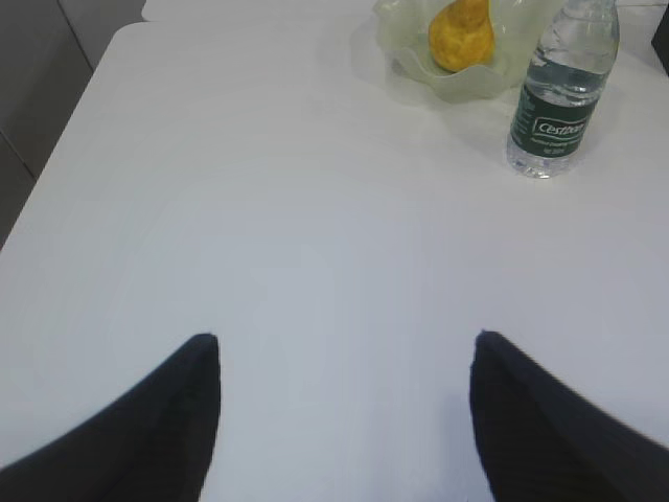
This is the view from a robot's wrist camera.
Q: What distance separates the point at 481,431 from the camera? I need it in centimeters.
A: 11.1
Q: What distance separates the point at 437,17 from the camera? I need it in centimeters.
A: 55.3
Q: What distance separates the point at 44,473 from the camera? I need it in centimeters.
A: 6.8
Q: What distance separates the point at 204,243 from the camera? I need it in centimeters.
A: 43.7
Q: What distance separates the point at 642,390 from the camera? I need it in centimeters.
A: 34.2
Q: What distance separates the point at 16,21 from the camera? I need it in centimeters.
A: 107.9
